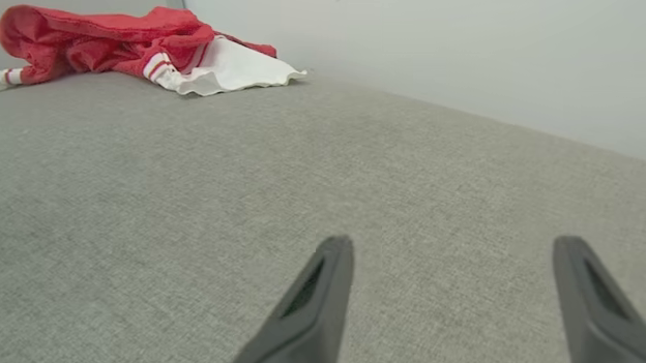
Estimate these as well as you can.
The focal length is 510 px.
1. How far from the camera would you say pixel (322, 156) is? Use a full sentence.
Along the camera's viewing axis, pixel (322, 156) is 37.8 centimeters out.
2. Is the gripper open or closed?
The gripper is open.
3. How far does the camera sit from the garment @ (116, 47)? Use a full sentence.
The estimated depth of the garment @ (116, 47) from the camera is 58.1 centimeters.
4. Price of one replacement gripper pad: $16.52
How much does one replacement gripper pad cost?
$16.52
5. Can you tell me which is farther away, pixel (150, 1) or pixel (575, 185)? Use a full sentence.
Between pixel (150, 1) and pixel (575, 185), the object deeper in the scene is pixel (150, 1).
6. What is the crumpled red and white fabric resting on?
The grey surface
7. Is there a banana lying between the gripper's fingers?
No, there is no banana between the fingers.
